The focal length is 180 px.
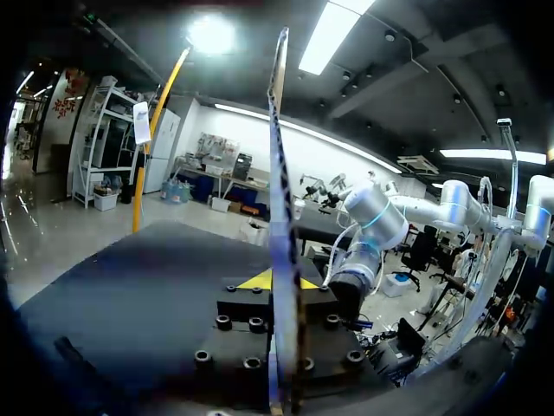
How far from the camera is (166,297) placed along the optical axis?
290 mm

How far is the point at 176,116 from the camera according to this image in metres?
3.50

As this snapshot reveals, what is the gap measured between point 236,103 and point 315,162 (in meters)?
2.70

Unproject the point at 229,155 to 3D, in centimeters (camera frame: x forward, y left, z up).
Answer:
(467.3, 130.5, 128.4)

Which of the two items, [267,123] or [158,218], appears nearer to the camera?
[158,218]

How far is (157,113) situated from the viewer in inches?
30.07

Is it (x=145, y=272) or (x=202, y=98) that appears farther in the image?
(x=202, y=98)

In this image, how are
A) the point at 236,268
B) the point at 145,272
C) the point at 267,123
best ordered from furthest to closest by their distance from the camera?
1. the point at 267,123
2. the point at 236,268
3. the point at 145,272

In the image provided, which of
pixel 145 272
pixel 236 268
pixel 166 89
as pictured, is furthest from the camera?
pixel 166 89

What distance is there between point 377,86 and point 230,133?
3815 mm

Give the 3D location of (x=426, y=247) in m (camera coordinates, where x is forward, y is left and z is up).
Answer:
(2.482, -2.720, -0.809)

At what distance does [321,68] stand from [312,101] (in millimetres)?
2695

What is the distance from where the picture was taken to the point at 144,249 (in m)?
0.41

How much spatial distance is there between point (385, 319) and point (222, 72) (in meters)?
5.29

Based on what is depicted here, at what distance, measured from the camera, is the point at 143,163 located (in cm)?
296.1

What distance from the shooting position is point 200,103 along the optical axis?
432.8cm

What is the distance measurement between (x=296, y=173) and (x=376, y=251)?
4.63 meters

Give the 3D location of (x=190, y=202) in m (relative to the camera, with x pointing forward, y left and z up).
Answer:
(3.854, 2.005, 0.026)

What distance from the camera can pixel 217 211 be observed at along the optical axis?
3864 millimetres

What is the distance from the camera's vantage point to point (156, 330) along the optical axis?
7.88 inches

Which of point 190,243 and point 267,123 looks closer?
point 190,243

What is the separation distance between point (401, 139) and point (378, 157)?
92.9 centimetres

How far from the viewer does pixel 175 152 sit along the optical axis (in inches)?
154.32
